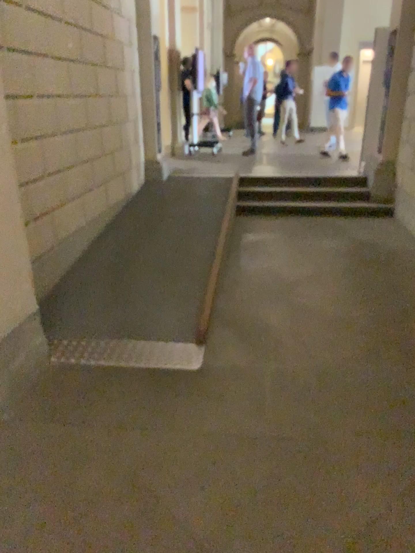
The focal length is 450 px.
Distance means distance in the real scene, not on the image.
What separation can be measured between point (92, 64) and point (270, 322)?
9.90 feet

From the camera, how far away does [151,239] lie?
4352 mm

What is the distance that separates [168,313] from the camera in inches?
124

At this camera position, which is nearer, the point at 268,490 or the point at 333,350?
the point at 268,490

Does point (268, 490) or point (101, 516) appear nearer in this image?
point (101, 516)

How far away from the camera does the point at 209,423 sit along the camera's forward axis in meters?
2.17

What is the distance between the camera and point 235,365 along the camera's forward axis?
265 centimetres

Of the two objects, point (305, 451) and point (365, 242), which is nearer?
point (305, 451)

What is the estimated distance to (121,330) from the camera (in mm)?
2973

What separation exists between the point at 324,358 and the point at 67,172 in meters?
2.54

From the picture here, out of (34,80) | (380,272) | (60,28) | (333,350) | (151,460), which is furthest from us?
(380,272)

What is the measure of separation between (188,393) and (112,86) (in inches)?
148

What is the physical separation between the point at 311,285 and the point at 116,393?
1976 mm

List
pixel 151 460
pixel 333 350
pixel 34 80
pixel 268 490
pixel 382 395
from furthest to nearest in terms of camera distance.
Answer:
pixel 34 80
pixel 333 350
pixel 382 395
pixel 151 460
pixel 268 490

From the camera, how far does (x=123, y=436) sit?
2.10m

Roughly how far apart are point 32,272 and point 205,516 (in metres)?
2.29

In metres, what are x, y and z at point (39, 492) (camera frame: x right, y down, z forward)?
(-0.67, 0.89, 1.80)

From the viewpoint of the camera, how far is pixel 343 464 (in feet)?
6.35

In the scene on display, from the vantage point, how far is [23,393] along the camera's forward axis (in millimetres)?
2385

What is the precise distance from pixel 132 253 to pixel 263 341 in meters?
1.70

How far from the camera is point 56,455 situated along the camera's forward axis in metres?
1.99

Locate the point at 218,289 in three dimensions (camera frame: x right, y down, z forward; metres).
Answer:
(0.09, 0.15, 3.64)

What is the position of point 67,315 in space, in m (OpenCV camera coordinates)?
(-0.97, 0.31, 3.15)
